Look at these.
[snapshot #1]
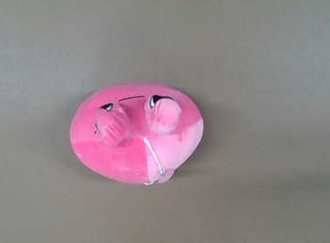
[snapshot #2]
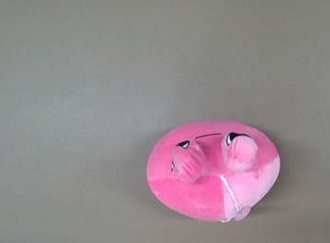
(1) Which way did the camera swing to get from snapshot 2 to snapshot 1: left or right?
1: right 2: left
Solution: 1
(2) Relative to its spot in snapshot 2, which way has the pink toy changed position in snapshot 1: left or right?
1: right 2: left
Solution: 2
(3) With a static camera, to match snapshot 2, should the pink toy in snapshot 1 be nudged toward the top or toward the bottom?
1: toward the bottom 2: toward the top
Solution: 1
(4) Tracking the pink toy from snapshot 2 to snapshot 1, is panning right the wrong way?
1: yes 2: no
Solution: 1
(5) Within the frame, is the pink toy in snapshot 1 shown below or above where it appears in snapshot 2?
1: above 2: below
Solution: 1
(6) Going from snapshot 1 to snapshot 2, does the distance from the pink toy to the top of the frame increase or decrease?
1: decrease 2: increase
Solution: 2
